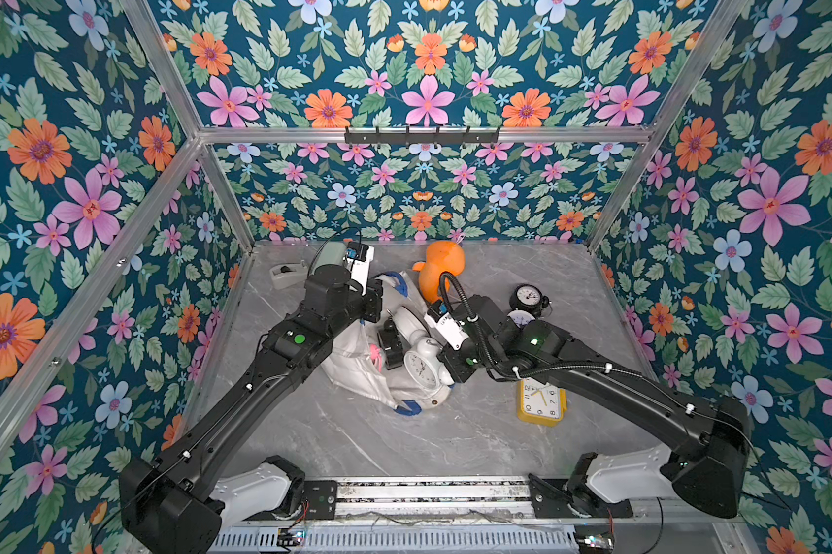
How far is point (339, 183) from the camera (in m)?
1.09
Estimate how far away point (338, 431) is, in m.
0.85
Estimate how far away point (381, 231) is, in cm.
123.8
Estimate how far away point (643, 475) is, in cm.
52.7
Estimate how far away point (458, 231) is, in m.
1.23
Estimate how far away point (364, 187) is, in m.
1.11
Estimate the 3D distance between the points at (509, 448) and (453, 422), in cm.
13.5
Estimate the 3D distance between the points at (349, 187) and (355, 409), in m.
0.64
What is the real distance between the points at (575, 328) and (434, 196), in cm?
56.8
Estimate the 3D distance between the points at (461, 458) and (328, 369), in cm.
37.0
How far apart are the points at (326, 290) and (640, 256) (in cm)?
95.1
